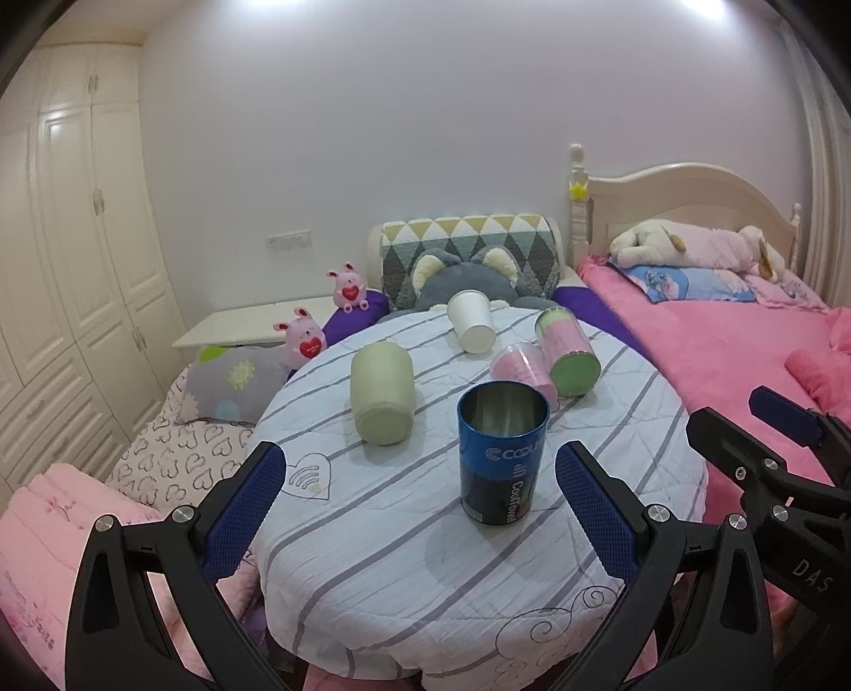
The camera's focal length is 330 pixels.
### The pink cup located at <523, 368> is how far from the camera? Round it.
Roughly 13in.

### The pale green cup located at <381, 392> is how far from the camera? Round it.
Roughly 13in.

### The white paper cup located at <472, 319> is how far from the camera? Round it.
Roughly 18in.

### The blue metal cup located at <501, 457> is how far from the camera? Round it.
Roughly 8in.

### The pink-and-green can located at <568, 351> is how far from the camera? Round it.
Roughly 14in.

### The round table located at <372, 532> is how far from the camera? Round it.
Roughly 10in.

